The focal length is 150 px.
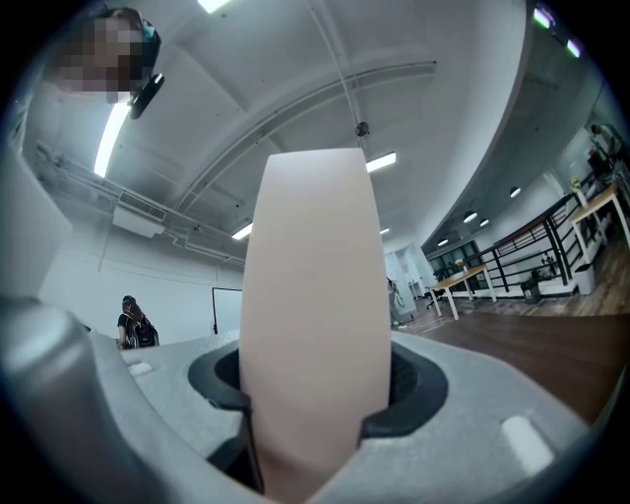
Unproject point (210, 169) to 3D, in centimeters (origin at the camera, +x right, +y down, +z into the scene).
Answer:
(-168.2, -133.9, 190.5)

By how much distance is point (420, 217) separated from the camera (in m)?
4.221

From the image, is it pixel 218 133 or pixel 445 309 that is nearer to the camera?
pixel 218 133

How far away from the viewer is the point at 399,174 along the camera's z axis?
135.93 inches

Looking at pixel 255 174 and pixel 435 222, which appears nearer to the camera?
pixel 255 174

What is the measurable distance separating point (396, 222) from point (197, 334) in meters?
7.185

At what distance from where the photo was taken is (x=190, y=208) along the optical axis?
275.6 cm

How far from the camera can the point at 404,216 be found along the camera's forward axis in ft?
17.668

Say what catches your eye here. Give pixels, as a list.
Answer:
- folder (315,296)

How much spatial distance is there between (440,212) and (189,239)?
6.025 meters

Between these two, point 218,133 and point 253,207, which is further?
point 253,207

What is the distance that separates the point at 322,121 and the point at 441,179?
2.781m

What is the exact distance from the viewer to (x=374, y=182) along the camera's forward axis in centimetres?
360.6

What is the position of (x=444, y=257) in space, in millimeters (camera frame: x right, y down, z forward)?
(5823, 178, 5489)

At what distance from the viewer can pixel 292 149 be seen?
2.372m

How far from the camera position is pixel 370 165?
2082 mm

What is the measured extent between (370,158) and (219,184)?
129.19 inches

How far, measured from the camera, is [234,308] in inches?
91.97
